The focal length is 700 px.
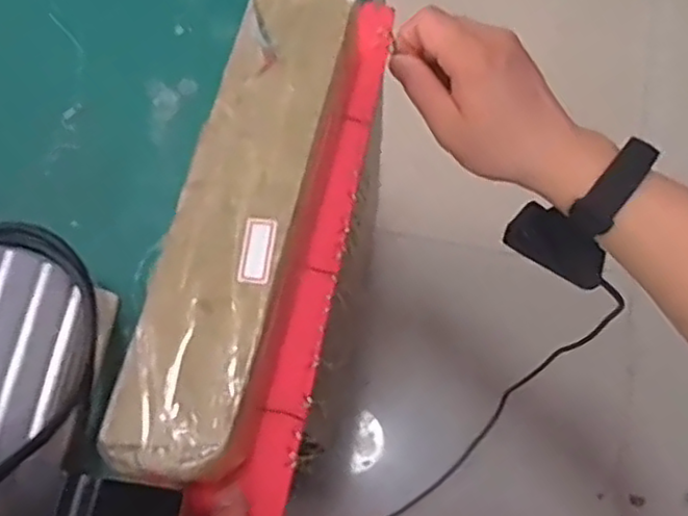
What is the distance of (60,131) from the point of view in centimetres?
47.7

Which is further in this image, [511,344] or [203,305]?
[511,344]

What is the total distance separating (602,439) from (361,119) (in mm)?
848

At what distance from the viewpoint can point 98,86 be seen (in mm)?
487

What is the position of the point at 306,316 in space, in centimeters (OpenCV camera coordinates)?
(-2.1, 3.4, 40.4)

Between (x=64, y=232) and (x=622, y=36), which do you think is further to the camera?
(x=622, y=36)

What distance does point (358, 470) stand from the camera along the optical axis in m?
1.10

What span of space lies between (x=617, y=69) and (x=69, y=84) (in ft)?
5.19

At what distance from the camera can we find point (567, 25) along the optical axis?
176.5cm

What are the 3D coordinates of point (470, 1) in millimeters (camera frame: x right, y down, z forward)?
(323, -653, 1771)

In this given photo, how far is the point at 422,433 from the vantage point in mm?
1138

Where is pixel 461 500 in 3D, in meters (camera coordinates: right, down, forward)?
(0.183, 0.377, 1.082)

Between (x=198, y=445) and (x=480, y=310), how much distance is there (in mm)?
871

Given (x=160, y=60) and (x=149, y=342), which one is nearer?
(x=149, y=342)

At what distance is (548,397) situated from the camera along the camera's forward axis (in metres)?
1.11

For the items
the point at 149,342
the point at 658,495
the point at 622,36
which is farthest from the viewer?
the point at 622,36

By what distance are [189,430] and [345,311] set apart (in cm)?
81.2

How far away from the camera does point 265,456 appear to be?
0.38 m

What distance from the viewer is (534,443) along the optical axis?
1.10 metres

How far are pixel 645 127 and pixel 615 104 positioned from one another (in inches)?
3.78

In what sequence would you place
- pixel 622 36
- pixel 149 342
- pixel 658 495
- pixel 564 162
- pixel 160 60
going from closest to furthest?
1. pixel 149 342
2. pixel 564 162
3. pixel 160 60
4. pixel 658 495
5. pixel 622 36

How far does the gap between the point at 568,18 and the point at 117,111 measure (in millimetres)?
1556

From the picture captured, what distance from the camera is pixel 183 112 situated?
0.48m
